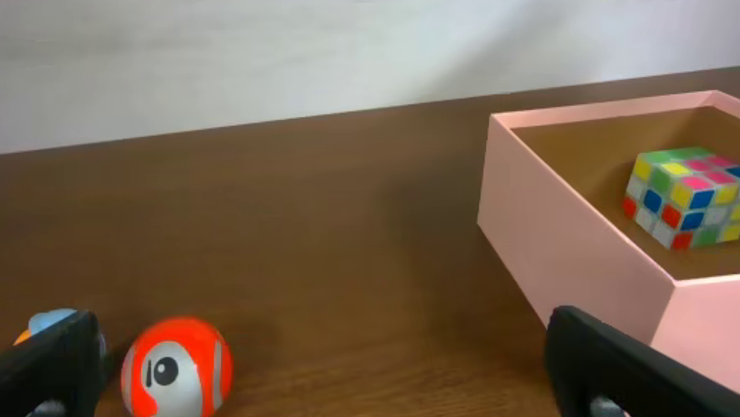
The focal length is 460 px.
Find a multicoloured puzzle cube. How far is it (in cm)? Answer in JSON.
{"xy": [690, 190], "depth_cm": 31.8}
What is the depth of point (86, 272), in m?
0.380
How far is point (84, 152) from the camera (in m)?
0.584
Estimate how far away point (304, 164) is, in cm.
51.1
